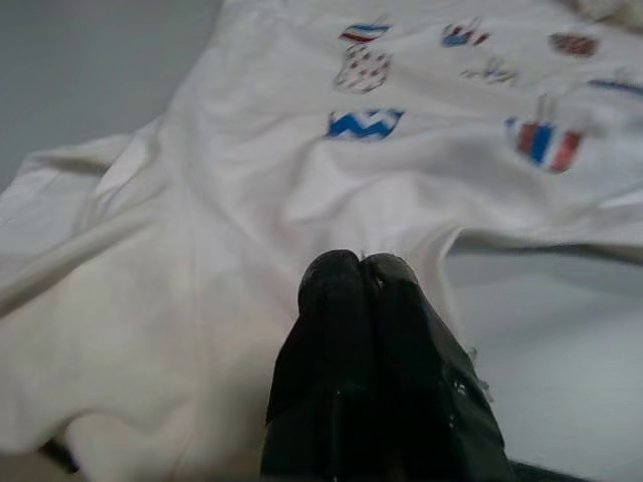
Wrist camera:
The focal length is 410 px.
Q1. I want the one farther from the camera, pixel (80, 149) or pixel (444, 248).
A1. pixel (80, 149)

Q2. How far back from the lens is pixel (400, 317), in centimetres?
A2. 6.9 cm

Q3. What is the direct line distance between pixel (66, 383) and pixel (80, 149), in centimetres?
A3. 14.0 cm

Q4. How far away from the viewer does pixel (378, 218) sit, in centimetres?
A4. 16.8 cm

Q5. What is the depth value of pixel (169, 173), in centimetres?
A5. 18.3 cm

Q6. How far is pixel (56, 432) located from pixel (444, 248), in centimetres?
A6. 13.6 cm

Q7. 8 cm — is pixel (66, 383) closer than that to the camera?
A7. no

